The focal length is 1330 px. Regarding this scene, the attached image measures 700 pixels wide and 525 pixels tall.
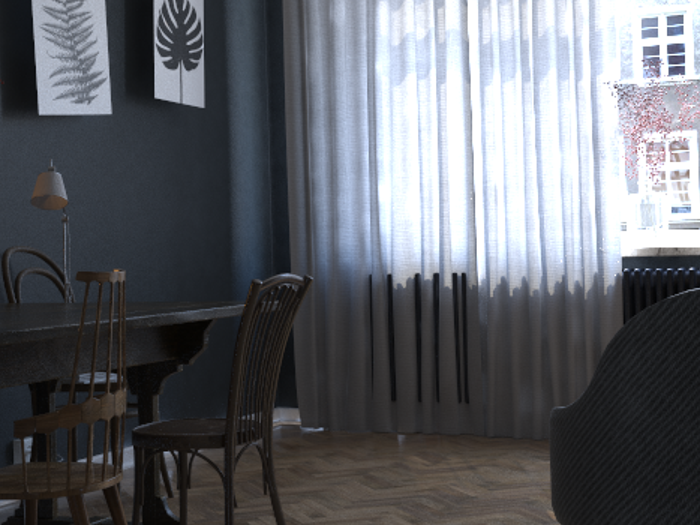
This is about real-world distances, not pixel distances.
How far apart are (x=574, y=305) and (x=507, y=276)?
326 mm

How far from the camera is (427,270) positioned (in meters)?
6.14

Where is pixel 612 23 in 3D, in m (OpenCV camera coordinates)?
(1.14, -1.04, 5.77)

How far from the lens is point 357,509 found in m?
4.49

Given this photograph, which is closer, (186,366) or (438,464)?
(438,464)

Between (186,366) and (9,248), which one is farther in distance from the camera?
(186,366)

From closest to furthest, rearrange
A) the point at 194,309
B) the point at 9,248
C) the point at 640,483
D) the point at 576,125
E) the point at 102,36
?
the point at 640,483
the point at 194,309
the point at 9,248
the point at 102,36
the point at 576,125

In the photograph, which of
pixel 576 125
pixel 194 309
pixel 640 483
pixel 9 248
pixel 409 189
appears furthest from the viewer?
pixel 409 189

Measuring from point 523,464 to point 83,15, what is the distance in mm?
2462

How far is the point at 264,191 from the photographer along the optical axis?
6.62 m

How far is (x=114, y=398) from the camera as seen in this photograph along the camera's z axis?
3025 millimetres

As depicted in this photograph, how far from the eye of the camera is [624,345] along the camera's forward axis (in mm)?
2288

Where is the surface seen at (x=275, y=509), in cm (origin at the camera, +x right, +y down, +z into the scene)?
(-21, 69, 373)

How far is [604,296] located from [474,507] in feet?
5.27

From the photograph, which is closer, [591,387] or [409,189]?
[591,387]

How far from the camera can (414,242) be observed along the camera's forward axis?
6.20 meters

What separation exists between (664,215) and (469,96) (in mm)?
1008

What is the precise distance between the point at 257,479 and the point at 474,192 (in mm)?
1718

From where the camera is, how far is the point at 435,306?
20.2 ft

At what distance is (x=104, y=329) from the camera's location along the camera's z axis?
3234mm

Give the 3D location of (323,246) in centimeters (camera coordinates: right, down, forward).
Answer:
(-13, -8, 640)

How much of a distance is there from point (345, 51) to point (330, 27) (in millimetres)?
146

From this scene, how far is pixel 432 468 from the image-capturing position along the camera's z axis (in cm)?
524
